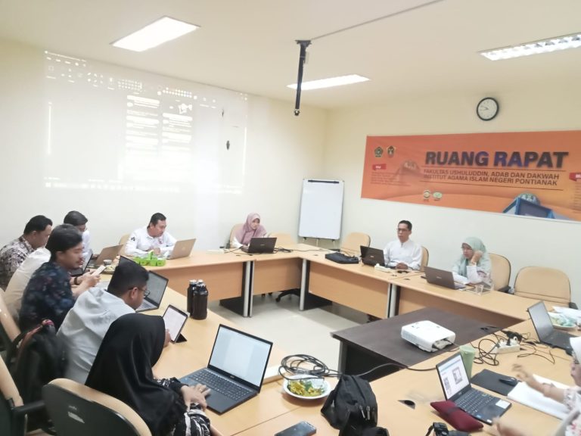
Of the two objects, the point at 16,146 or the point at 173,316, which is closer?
the point at 173,316

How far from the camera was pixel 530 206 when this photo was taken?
4.55 metres

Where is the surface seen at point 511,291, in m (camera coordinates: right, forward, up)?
(2.32, 4.15, -0.77)

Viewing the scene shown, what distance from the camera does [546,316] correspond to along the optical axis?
2736 millimetres

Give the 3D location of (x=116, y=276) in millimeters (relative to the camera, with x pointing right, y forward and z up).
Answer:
(-765, 1736, -257)

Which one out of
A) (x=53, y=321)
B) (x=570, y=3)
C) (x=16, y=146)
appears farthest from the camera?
(x=16, y=146)

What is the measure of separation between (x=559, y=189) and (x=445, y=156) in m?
1.40

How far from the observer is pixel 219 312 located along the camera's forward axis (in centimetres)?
474

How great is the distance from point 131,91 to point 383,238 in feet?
13.2

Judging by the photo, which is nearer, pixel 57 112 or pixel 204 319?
pixel 204 319

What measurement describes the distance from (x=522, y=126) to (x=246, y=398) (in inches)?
177

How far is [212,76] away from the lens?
4945mm

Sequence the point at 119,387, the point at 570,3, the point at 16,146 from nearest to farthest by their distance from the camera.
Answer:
1. the point at 119,387
2. the point at 570,3
3. the point at 16,146

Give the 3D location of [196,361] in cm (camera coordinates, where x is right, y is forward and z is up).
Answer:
(-47, 197, -71)

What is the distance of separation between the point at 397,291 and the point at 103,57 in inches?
162

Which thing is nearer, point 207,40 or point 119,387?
point 119,387

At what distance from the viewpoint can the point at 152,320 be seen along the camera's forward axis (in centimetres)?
135

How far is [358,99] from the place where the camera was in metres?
5.82

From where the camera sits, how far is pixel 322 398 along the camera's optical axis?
5.52 ft

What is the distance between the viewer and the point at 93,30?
3510 mm

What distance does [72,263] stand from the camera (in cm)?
229

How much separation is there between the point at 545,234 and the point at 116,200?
5.05 metres

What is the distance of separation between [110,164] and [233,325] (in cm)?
333
